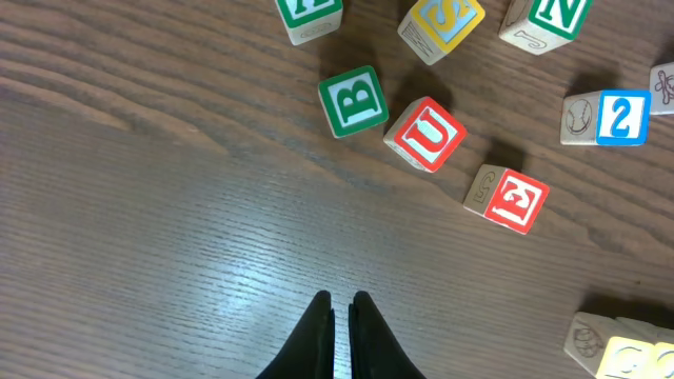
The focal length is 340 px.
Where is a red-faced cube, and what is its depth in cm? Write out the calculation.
Position in the image: (427, 133)
Edge pixels: (405, 158), (445, 111)
Size in the image = sqrt((445 - 405)^2 + (158 - 111)^2) = 62 px
Physical size: about 3.2 cm
Depth = focal length * physical size / size in the image = 340 * 3.2 / 62 = 17.5 cm
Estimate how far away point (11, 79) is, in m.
0.20
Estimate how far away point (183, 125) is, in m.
0.20
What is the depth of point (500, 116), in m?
0.21
